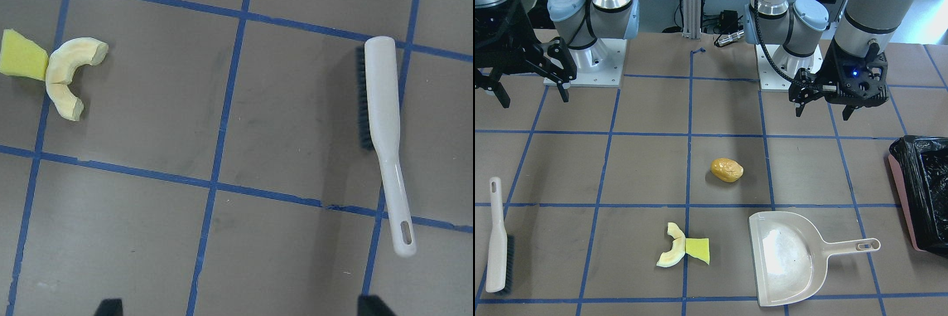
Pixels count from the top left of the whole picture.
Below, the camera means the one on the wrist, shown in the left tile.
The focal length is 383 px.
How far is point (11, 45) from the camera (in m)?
0.49
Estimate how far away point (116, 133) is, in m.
0.53
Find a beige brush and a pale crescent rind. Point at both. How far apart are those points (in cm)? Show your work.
Beige brush: pixel (386, 134), depth ~ 49.3 cm
Pale crescent rind: pixel (71, 71), depth ~ 51.0 cm
Gap across the image ~ 42.0 cm
Depth gap = 51.0 - 49.3 = 1.7 cm
Distance = sqrt(gap across the image**2 + depth gap**2) = sqrt(42.0**2 + 1.7**2) = 42.0 cm
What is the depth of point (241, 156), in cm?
53.6
